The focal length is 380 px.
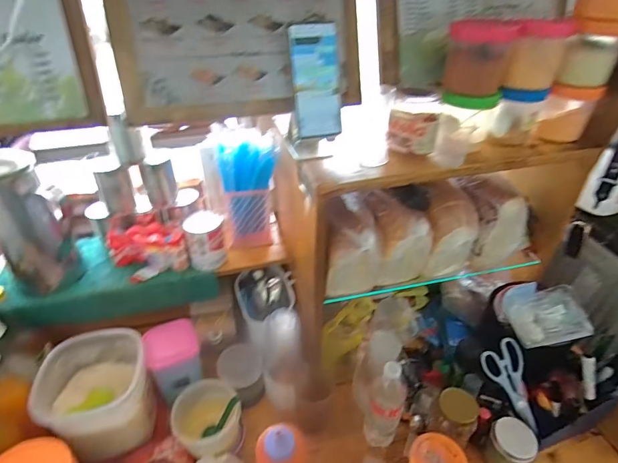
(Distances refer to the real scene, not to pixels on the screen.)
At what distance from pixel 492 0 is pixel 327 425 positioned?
2.613 ft

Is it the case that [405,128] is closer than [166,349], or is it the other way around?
[405,128]

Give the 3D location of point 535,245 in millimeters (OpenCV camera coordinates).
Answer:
(467, 30, 791)

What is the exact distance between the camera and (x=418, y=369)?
79.8 cm

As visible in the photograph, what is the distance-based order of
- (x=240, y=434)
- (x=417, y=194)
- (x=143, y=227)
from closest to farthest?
1. (x=417, y=194)
2. (x=240, y=434)
3. (x=143, y=227)

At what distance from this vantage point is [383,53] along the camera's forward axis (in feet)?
1.969

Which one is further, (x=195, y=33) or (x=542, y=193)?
(x=542, y=193)

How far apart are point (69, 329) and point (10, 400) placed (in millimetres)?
245

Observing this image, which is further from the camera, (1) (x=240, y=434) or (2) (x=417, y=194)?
(1) (x=240, y=434)

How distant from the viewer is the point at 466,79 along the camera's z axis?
56.3 centimetres

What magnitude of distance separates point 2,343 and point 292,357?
1.698 feet

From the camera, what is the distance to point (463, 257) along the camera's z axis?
2.295 ft

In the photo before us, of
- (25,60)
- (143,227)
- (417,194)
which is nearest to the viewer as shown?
(25,60)

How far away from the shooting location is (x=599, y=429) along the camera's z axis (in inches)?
29.01

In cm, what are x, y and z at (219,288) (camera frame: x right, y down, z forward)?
(-19.0, 12.1, 81.7)

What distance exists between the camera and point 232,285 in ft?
2.751

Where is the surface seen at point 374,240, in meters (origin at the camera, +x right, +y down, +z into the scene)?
(0.105, 0.015, 0.618)

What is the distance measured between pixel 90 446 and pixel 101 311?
24.8 cm

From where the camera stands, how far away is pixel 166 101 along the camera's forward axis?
535mm

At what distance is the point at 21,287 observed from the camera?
2.397 ft

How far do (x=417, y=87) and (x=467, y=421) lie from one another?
0.556 metres

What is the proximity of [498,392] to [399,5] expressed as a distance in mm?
714

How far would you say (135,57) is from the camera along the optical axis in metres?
0.513
